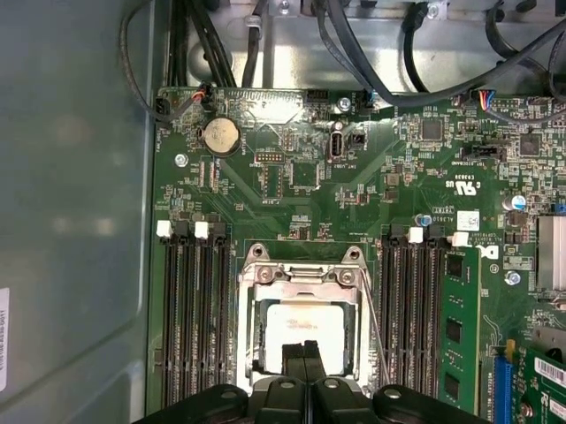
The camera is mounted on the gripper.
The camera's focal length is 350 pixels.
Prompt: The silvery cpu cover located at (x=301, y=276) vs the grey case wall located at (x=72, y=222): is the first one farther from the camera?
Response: yep

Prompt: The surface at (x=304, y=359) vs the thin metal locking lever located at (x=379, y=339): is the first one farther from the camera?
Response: nope

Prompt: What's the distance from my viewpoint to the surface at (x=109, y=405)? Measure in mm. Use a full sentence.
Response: The surface at (x=109, y=405) appears at a camera distance of 167 mm.

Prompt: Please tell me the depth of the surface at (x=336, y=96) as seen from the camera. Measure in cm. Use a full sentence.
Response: In this image, the depth of the surface at (x=336, y=96) is roughly 20.5 cm.

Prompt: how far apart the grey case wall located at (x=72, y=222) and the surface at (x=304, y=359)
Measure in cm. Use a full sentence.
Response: The real-world distance between the grey case wall located at (x=72, y=222) and the surface at (x=304, y=359) is approximately 10.3 cm.

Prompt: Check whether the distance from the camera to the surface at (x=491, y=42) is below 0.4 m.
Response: yep

